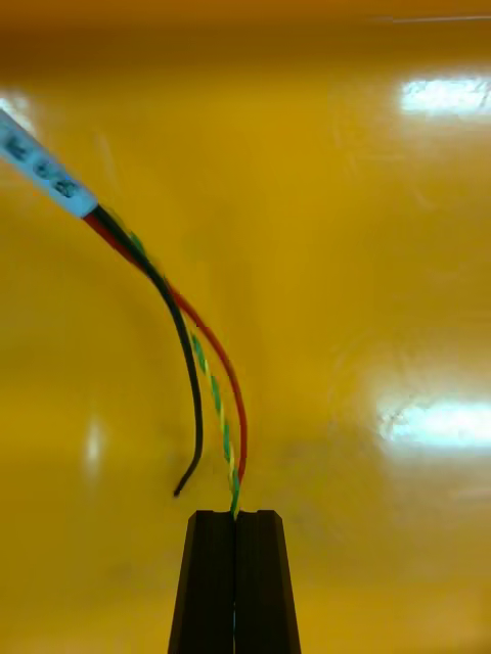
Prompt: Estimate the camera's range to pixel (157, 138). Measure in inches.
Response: 3.6 inches

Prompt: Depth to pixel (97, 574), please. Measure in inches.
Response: 5.6 inches

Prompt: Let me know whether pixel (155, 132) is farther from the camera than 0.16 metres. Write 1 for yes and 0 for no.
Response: 0

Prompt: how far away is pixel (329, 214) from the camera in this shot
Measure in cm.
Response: 10.0 centimetres

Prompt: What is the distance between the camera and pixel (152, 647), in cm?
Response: 16.1 centimetres

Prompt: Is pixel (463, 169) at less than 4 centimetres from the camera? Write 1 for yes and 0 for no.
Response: 0

